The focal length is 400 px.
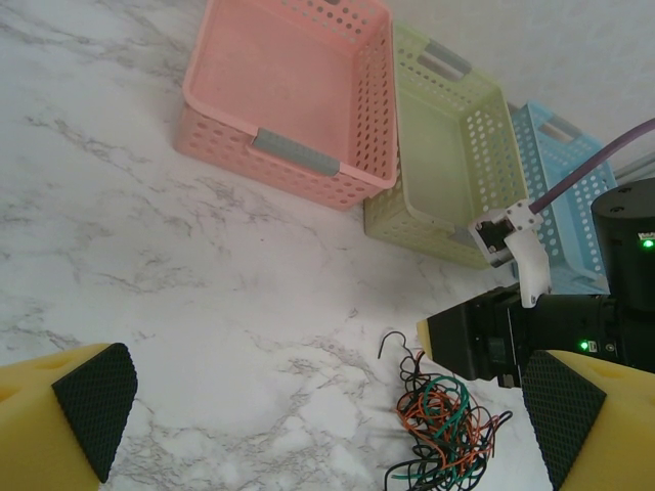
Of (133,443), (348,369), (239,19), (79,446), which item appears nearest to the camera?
(79,446)

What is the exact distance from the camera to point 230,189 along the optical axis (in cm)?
39.3

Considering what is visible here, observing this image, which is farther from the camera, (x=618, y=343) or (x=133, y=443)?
(x=133, y=443)

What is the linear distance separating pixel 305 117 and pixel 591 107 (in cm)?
58.2

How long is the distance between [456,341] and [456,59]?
42.8cm

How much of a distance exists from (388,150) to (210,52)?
0.741ft

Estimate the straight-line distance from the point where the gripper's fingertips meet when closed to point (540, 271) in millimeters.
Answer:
239

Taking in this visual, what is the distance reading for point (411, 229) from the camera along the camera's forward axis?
427 millimetres

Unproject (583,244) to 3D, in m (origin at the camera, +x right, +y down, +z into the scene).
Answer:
(0.445, 0.000, 0.682)

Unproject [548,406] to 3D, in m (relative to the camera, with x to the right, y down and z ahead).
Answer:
(0.048, 0.035, 0.086)

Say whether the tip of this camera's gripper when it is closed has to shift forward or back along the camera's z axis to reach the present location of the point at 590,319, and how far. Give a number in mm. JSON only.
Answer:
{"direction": "forward", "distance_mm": 154}

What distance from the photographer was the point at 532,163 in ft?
1.906

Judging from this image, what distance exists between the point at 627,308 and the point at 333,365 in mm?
237

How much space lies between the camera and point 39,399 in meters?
0.068

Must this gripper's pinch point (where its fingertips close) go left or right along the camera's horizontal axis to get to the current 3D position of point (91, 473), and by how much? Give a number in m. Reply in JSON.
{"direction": "left", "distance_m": 0.050}

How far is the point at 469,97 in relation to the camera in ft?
1.996

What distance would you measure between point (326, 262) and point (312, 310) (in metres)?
0.056

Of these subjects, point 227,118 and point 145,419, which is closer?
point 145,419

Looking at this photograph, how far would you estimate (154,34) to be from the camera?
0.419 meters

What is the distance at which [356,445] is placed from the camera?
357 millimetres

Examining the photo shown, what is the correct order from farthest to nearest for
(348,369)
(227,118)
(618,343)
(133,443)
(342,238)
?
(342,238) > (348,369) > (227,118) > (133,443) > (618,343)

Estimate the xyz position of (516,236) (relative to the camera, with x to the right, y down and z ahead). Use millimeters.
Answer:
(136, -6, 284)

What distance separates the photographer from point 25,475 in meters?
0.065

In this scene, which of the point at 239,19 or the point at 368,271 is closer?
the point at 368,271

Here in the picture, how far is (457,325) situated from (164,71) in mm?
373

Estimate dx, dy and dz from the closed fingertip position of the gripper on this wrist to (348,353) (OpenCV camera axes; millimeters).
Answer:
(21, 76, 294)

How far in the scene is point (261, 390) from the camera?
0.335 m
